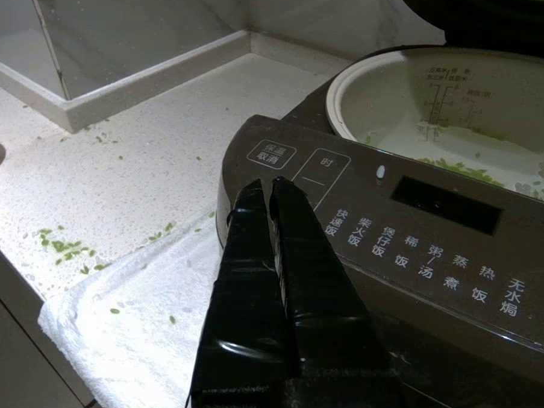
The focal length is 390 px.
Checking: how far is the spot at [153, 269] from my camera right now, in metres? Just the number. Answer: 0.372
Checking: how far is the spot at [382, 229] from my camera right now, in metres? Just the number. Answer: 0.163
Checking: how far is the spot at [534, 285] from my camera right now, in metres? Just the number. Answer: 0.141
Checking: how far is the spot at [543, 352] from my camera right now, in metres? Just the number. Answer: 0.126
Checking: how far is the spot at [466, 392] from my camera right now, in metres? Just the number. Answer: 0.141
